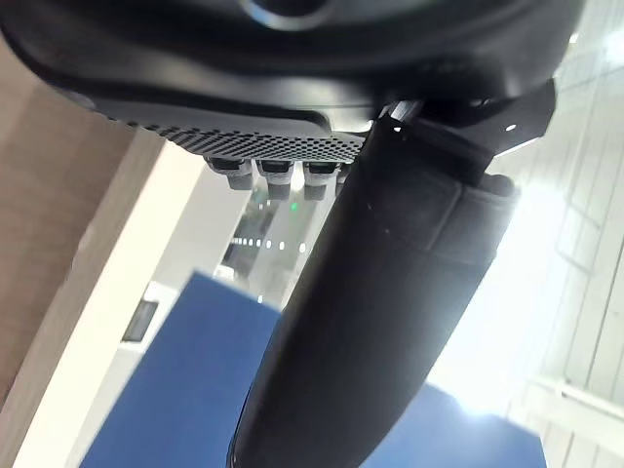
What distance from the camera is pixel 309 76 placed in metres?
0.041

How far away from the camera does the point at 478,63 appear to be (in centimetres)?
4.0

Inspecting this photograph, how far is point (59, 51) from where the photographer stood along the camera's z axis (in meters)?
0.038

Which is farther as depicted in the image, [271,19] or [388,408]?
[388,408]

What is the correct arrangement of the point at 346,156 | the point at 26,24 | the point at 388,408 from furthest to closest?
the point at 346,156 > the point at 388,408 > the point at 26,24

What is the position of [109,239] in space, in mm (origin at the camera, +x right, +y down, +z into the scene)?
(-125, -6, 172)

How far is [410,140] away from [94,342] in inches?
9.52

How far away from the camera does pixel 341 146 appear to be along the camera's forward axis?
0.077 meters

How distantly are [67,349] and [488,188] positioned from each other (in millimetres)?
213

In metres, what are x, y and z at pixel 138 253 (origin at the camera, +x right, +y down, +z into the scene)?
(-0.126, 0.003, 0.201)

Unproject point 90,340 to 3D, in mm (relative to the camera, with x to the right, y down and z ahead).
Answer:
(-148, 58, 187)

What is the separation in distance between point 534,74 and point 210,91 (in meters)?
0.049

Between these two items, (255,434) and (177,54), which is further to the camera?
(255,434)

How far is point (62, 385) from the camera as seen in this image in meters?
0.176

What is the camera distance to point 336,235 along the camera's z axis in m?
0.051

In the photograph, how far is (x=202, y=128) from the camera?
0.203 ft

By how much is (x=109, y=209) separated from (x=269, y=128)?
163 mm

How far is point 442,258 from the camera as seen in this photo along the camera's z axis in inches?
1.87

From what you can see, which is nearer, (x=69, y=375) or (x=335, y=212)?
(x=335, y=212)

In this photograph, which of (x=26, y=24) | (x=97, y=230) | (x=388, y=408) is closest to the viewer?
(x=26, y=24)

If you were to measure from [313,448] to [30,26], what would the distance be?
0.266ft

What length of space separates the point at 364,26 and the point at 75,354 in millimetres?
221

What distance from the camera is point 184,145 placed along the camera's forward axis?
8.0cm
